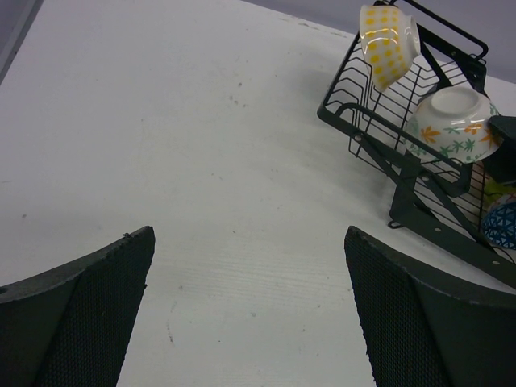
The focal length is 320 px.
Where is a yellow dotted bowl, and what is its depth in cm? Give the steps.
Location: (389, 36)
Edges: (362, 50), (419, 42)
Size in the image = √((419 − 362)² + (50 − 42)²) = 58 px
Actual size ≈ 7.9 cm
Depth = focal length × actual size / size in the image = 320 × 7.9 / 58 = 43.6 cm
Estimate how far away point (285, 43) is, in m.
0.577
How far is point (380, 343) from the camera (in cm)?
10.5
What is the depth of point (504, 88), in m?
0.739
